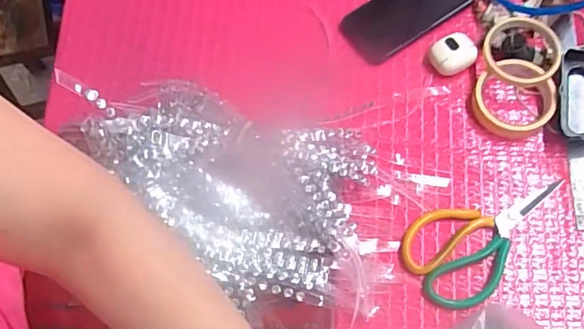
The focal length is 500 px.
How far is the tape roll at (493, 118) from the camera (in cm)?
57.2
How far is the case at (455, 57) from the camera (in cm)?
58.8
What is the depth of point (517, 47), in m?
0.57
